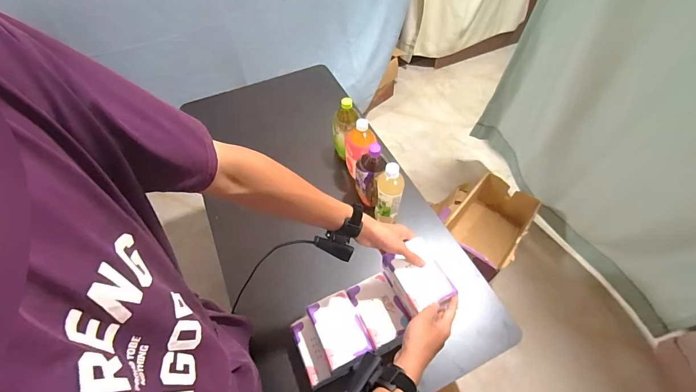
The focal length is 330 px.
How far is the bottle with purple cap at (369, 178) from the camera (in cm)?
88.1
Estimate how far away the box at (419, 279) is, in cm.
64.1
